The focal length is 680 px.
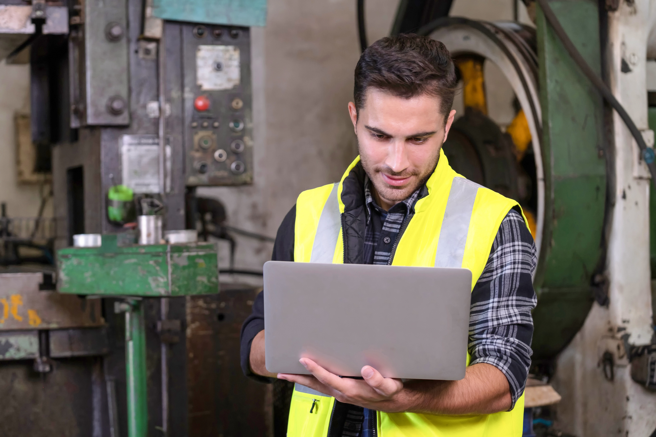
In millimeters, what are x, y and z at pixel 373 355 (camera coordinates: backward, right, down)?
(-968, 65, 195)

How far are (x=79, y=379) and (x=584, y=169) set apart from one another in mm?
1842

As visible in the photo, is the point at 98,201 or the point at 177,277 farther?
the point at 98,201

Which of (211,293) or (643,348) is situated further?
(643,348)

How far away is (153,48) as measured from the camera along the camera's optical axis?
2.24 m

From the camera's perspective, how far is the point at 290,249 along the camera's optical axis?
1287 mm

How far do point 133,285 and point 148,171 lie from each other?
1.93 feet

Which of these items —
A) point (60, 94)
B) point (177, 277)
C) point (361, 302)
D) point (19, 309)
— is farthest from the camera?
point (60, 94)

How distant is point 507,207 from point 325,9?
339 cm

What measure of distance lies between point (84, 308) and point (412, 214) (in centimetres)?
145

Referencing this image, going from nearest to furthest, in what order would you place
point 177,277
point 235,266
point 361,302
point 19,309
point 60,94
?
point 361,302, point 177,277, point 19,309, point 60,94, point 235,266

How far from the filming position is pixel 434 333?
0.95 metres

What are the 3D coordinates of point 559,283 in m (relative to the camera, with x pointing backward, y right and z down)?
(-2.29, 0.78, 0.22)

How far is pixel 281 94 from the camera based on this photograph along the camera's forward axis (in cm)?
421

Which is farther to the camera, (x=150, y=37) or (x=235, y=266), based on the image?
(x=235, y=266)

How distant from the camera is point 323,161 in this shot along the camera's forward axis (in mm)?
4297

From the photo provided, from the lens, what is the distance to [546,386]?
2.10 m

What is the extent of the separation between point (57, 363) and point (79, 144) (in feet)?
2.52

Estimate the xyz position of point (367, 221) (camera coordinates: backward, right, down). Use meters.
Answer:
(-1.26, 0.07, 0.00)

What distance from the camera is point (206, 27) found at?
227 cm

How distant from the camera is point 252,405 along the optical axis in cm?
246

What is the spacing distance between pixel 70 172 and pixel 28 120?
1.33 metres

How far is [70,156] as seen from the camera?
2.55 m
